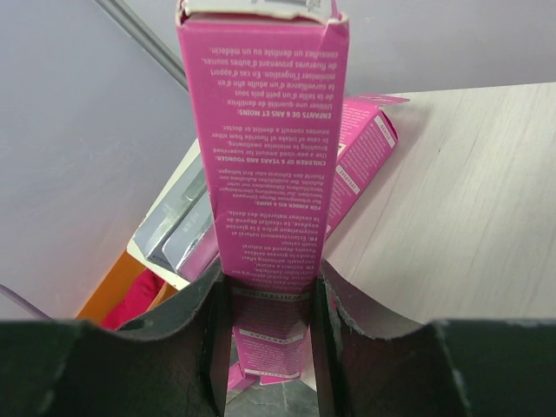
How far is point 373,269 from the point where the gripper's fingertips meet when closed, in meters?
0.066

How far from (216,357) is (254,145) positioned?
0.195 ft

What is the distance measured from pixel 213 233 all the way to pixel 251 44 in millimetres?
160

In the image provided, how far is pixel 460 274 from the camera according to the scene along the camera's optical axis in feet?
0.520

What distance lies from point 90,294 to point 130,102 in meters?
0.448

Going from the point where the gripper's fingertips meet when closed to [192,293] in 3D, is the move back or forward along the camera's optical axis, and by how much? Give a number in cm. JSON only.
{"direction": "back", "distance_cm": 5.5}

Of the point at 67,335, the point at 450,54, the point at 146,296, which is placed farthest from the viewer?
the point at 146,296

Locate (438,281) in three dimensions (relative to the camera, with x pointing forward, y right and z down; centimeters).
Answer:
(16.3, 7.8, 3.5)

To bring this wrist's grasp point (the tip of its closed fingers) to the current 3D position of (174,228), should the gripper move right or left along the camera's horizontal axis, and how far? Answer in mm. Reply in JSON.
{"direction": "left", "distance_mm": 70}

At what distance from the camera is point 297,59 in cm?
6.6

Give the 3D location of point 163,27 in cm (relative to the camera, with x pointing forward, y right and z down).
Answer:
(61.5, -20.6, -33.2)

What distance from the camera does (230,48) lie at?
66 millimetres

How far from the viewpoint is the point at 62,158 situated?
0.665 metres

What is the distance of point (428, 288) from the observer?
163 mm

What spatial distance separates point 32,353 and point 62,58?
746 millimetres

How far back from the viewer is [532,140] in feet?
0.560

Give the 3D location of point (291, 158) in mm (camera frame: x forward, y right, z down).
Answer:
(82, 4, -12)

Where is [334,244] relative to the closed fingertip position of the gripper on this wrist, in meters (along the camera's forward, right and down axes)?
(0.058, 0.037, 0.001)

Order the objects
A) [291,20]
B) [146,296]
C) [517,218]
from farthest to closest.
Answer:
[146,296], [517,218], [291,20]

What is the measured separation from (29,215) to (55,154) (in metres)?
0.132

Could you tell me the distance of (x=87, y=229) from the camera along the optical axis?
0.734 meters

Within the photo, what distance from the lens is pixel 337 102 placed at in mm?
72

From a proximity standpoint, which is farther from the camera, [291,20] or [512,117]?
[512,117]

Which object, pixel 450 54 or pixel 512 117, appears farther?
pixel 450 54

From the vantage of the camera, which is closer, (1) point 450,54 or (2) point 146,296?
(1) point 450,54

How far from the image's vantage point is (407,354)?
0.145 feet

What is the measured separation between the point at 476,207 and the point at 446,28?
192 millimetres
